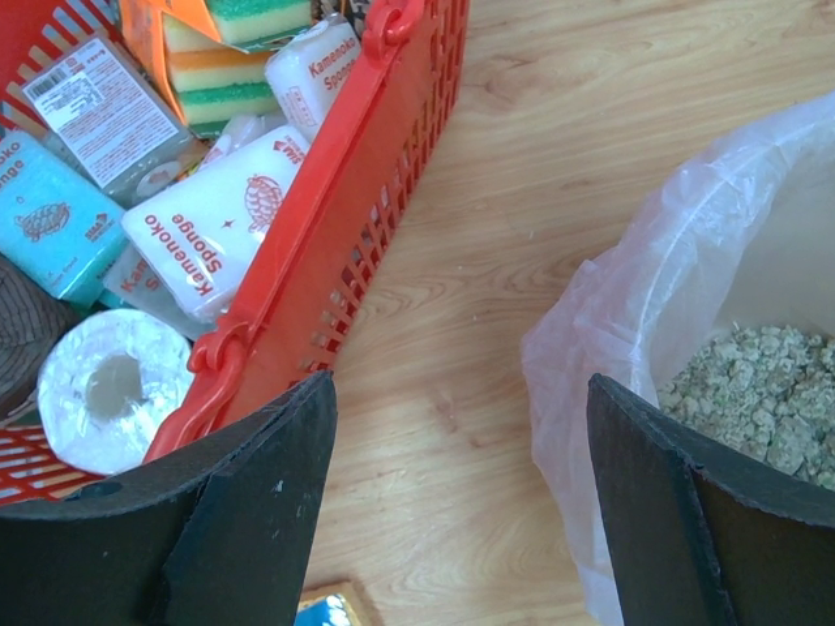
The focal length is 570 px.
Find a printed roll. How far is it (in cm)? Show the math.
Location: (115, 374)
Endpoints: (60, 459), (156, 319)
Apparent size = √((156 - 60)² + (459 - 319)²) = 170 px
Real size ≈ 9.9 cm
Distance = focal length · real size / apparent size = 570 · 9.9 / 170 = 33.2 cm
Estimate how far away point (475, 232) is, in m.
0.465
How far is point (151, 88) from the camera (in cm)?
40.2
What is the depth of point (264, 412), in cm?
11.1
